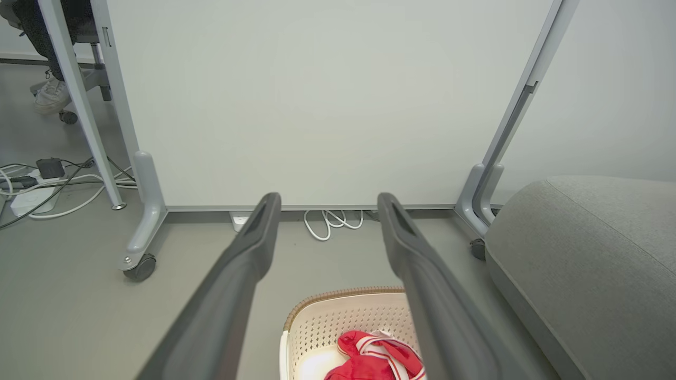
[request] Can you tell if point (320, 220) is closer to the camera than point (580, 333)? (Y/N)
[reply] N.
[request] For point (487, 41) and point (294, 318), which is farther from the camera? Reply in plain English.
[reply] Of the pair point (487, 41) and point (294, 318), the one farther out is point (487, 41).
[request] Find the depth of point (213, 210). Report lengths in mm. Reply in plain English.
[reply] In camera coordinates, point (213, 210) has a depth of 728 mm.
[request] From the viewpoint of this shot, is point (582, 16) under 1000 mm away? (Y/N)
[reply] Y.
[request] How far do you reckon point (294, 318) is from point (582, 16) (mm)? Reply in plain English.
[reply] As the crow flies, point (294, 318) to point (582, 16) is 957 mm.
[request] At what distance from the camera does point (356, 95) appear (mm)? Reply in plain English.
[reply] Point (356, 95) lies at roughly 626 mm from the camera.
[request] Checking: how far is point (580, 333) from point (356, 95) (mm)? Reply in plain English.
[reply] The estimated distance from point (356, 95) to point (580, 333) is 636 mm.
